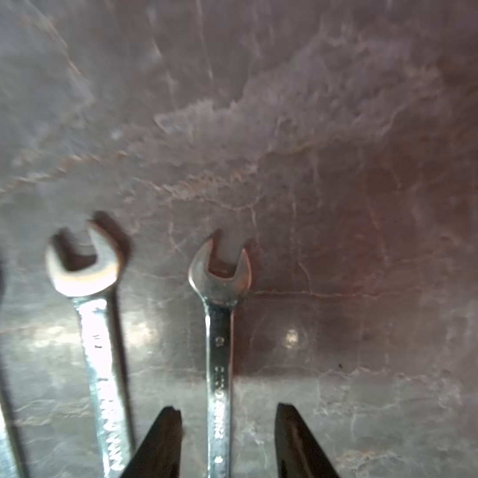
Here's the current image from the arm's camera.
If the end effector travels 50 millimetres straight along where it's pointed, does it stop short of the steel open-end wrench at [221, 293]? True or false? false
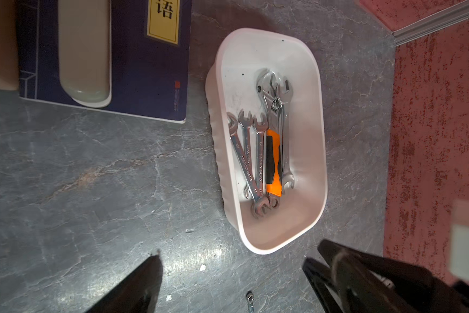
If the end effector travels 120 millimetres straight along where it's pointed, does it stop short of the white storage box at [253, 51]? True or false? true
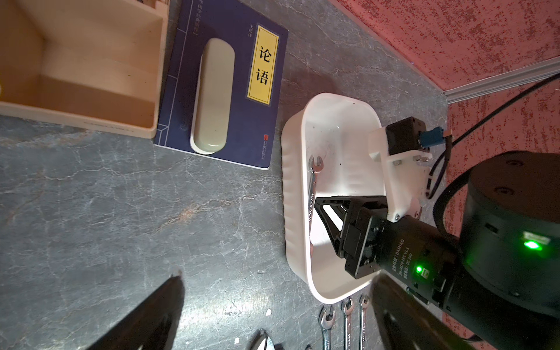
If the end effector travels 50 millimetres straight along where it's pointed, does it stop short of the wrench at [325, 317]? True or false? true
